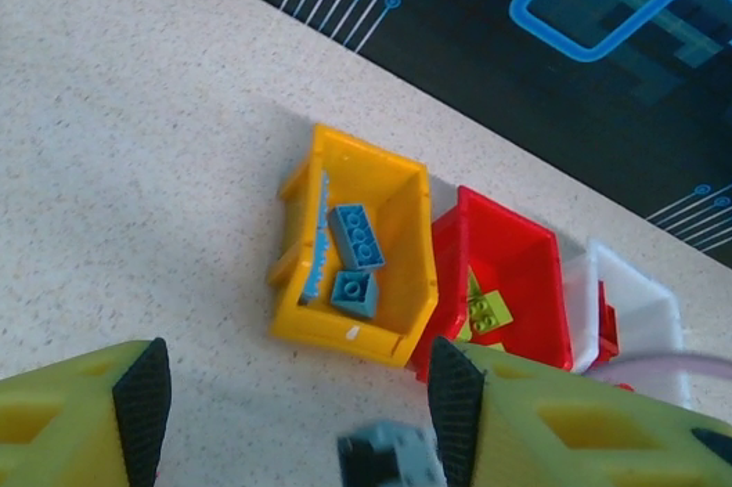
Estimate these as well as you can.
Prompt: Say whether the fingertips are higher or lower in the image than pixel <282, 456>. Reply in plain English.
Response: In the image, the fingertips appear higher than pixel <282, 456>.

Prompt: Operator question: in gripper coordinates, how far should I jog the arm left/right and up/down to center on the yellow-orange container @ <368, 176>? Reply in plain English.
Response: Move the gripper 6.3 centimeters to the right and 16.4 centimeters down.

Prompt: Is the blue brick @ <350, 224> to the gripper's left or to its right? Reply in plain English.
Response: Right for the blue brick @ <350, 224>.

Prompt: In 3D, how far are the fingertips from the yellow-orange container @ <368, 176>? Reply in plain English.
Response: I'd put it at 42.6 centimeters.

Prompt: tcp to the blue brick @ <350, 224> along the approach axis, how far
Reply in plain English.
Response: Something like 35.9 centimeters.

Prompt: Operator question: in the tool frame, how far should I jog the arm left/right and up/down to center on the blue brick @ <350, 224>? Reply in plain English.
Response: Aligning the claw with the blue brick @ <350, 224> in the tool frame takes 4.5 centimeters to the right and 19.9 centimeters down.

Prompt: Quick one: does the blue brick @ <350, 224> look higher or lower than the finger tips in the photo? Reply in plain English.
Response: The blue brick @ <350, 224> is higher in the photo.

